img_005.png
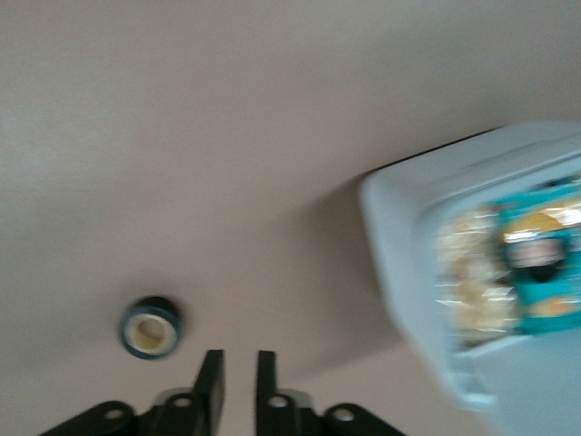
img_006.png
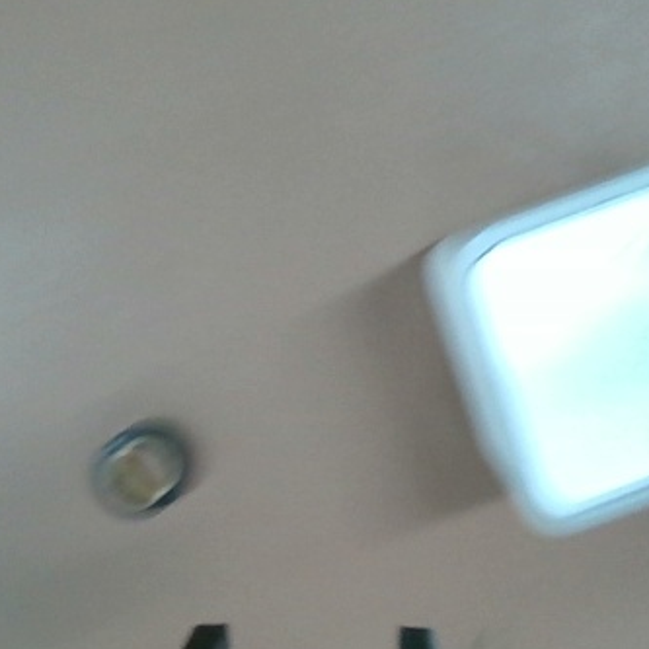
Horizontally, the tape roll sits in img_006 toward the left.
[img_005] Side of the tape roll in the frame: left.
